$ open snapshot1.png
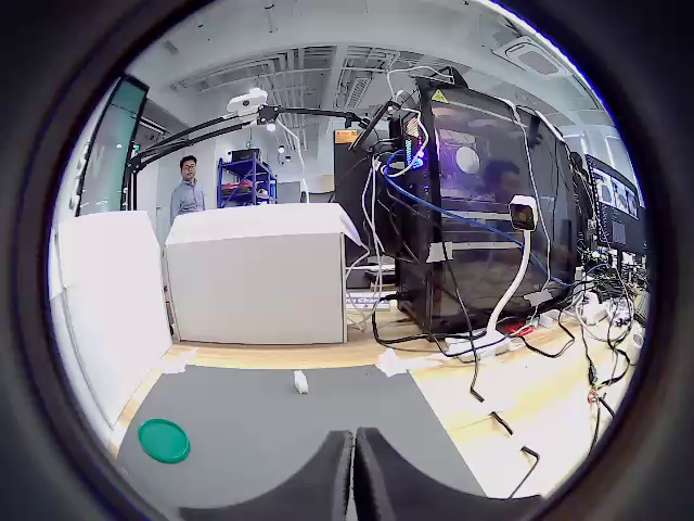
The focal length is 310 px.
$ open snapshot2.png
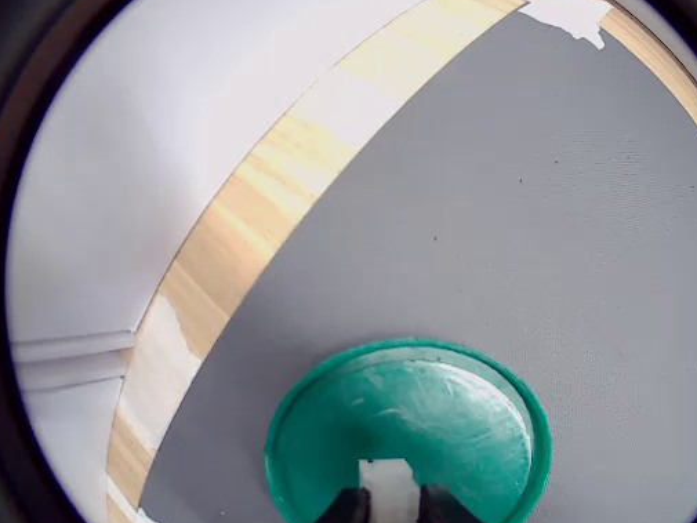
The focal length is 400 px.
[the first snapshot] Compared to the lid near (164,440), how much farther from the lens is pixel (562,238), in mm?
Approx. 338 millimetres.

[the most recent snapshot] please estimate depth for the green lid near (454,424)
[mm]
Approx. 97 millimetres.

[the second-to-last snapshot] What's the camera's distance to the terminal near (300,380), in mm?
Approx. 374 millimetres.

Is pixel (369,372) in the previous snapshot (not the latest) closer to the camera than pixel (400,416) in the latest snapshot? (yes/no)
No.

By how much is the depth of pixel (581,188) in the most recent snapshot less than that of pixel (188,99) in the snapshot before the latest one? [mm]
3065 millimetres.

